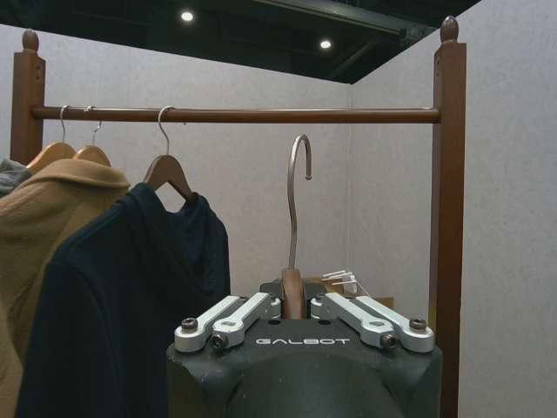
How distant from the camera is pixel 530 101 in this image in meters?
1.236

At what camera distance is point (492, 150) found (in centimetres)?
137.4

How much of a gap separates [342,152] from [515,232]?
1341 millimetres

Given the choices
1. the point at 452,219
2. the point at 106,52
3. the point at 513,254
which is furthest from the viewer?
the point at 106,52

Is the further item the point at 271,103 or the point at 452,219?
the point at 271,103

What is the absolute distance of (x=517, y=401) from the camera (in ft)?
4.051

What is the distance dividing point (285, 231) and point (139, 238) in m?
1.869

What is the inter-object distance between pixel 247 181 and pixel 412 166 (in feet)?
3.323

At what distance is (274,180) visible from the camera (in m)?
2.312

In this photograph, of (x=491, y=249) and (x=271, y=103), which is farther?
(x=271, y=103)

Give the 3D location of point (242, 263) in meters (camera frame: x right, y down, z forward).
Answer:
(-0.219, 0.345, 2.270)

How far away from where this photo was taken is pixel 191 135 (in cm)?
214.2

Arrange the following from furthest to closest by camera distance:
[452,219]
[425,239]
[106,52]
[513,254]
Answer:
[106,52] → [425,239] → [513,254] → [452,219]

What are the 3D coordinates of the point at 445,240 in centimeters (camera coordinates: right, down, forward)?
(26.6, 4.6, 53.4)

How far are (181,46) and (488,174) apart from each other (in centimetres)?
345.6

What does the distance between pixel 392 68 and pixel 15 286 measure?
2.075 metres

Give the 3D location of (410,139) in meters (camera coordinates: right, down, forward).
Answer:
(0.731, -0.388, 1.844)

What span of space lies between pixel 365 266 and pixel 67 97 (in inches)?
80.25

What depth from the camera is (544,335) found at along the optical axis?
1160 mm

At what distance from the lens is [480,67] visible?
1439 mm

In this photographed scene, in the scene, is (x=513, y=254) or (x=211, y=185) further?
(x=211, y=185)

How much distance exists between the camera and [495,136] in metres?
1.360

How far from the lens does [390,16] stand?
3834 mm
